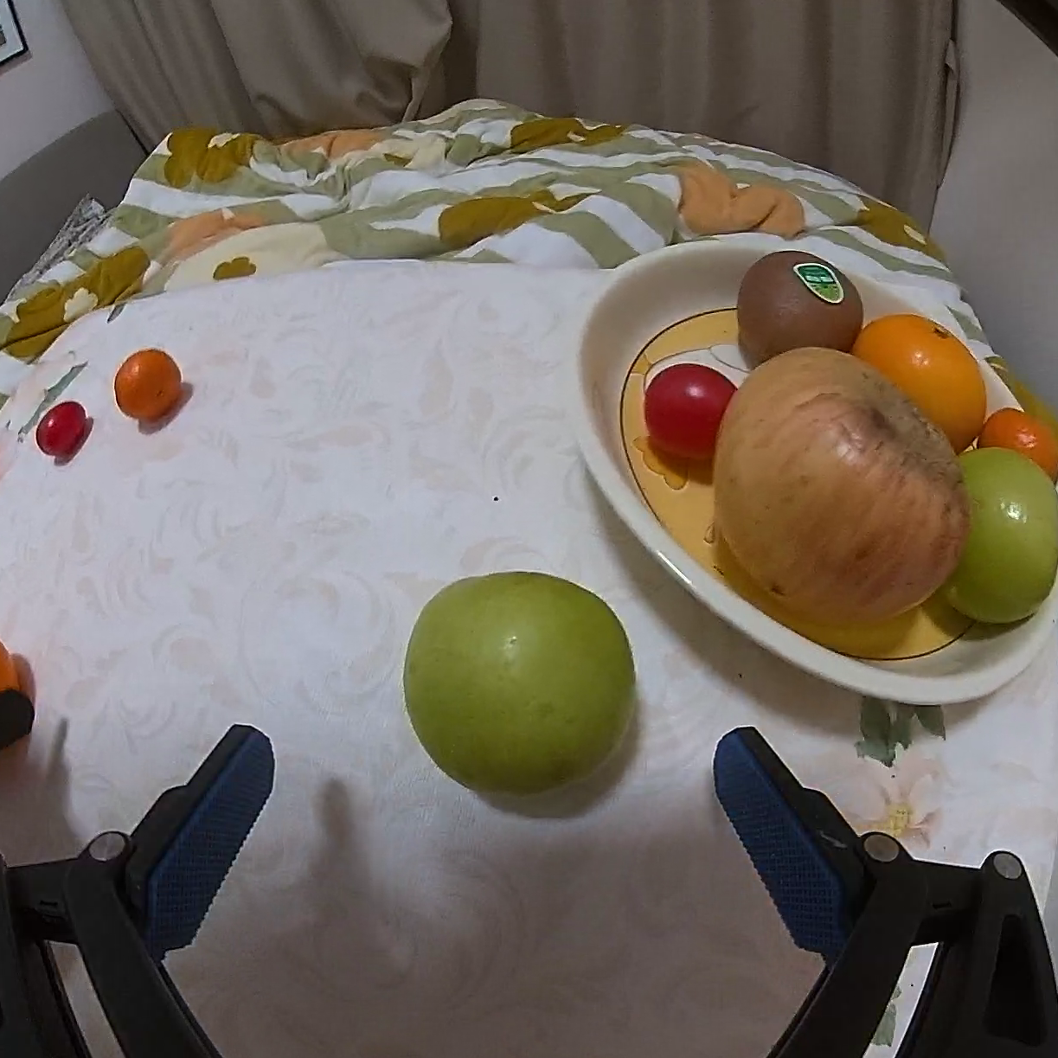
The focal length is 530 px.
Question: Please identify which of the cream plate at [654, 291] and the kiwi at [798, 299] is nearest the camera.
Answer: The kiwi

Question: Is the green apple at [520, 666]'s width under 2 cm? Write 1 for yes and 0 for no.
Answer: 0

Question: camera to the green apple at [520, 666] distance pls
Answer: 9.7 cm

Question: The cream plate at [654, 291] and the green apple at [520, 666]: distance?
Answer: 16.5 cm

